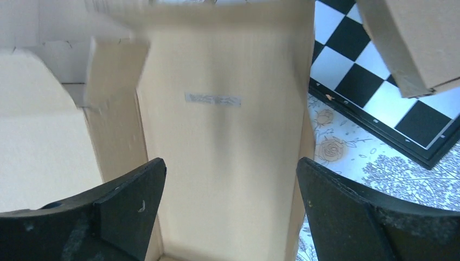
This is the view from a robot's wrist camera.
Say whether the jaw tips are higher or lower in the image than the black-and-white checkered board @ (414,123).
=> Lower
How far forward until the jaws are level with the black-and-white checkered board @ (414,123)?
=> 8 centimeters
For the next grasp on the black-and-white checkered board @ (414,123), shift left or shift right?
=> Right
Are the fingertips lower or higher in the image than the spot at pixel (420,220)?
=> Higher
